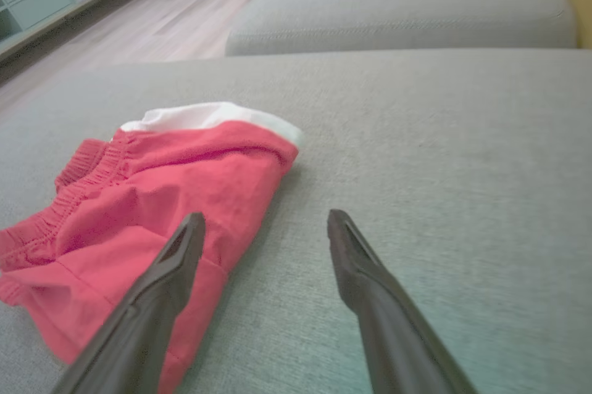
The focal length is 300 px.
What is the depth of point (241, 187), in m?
0.167
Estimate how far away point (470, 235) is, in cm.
15.4
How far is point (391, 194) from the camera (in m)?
0.180
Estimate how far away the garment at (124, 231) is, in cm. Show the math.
True size ≈ 15.9 cm
Endpoints: (61, 358), (188, 106)
Apparent size = √((188 − 61)² + (358 − 106)²) = 282 px
Depth = focal length × true size / apparent size = 300 × 15.9 / 282 = 16.9 cm
